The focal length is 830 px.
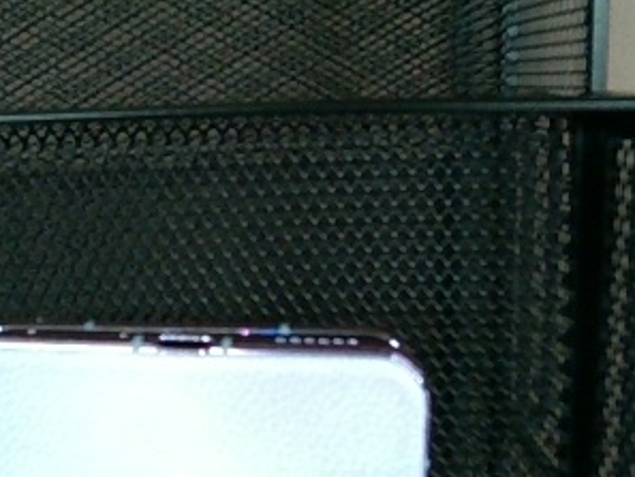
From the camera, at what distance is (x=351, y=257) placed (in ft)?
0.936

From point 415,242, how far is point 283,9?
0.090 metres

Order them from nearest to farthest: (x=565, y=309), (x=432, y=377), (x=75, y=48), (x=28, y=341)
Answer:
(x=28, y=341) < (x=565, y=309) < (x=75, y=48) < (x=432, y=377)

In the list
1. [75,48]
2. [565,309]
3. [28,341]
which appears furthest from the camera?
[75,48]

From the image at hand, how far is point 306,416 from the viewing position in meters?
0.127

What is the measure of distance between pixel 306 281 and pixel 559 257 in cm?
12.6

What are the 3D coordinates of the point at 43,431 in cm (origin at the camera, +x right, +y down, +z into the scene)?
(-4.2, 3.0, 12.5)

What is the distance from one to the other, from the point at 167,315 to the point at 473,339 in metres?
0.106

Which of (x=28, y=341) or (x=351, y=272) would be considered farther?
(x=351, y=272)

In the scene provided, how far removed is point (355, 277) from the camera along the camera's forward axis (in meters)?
0.286

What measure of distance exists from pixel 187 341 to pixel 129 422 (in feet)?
0.050

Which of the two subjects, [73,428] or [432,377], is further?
[432,377]

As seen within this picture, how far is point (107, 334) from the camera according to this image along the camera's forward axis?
0.128 metres

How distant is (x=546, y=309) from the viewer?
0.182m

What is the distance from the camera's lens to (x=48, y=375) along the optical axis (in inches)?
4.87

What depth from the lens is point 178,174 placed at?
0.278m

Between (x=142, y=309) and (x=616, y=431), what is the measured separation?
6.78 inches

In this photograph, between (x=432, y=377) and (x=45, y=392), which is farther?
(x=432, y=377)

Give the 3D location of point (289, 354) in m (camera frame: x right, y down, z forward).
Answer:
(-0.004, 0.017, 0.125)

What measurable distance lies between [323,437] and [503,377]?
0.371ft

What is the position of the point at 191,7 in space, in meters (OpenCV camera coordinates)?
(-0.042, -0.076, 0.271)

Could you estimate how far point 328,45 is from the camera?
0.906 feet

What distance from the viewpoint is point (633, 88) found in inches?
11.23
